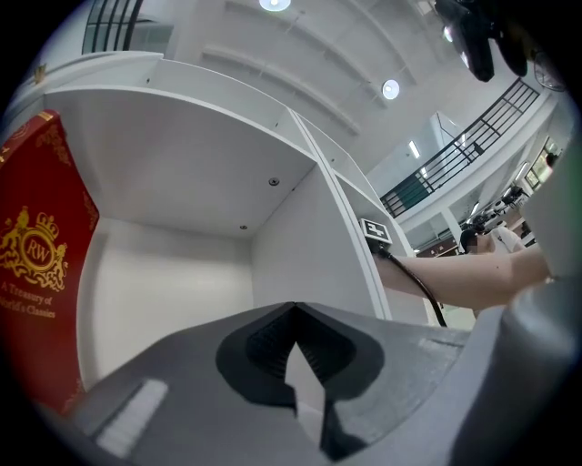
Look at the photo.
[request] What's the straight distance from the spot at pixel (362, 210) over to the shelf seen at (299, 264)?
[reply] Somewhere around 8.2 inches.
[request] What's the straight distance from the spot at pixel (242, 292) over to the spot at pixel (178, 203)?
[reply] Somewhere around 7.9 inches.
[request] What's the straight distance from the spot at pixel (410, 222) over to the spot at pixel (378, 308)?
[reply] Somewhere around 155.0 inches.
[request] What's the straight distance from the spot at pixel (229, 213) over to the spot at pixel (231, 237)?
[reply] Somewhere around 3.3 inches.
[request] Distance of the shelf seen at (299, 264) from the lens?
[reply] The camera is 6.6 inches from the shelf seen at (299, 264).
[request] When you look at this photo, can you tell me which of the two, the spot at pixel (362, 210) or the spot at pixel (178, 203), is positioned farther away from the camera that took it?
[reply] My answer is the spot at pixel (362, 210).
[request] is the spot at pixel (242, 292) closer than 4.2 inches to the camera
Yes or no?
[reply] no
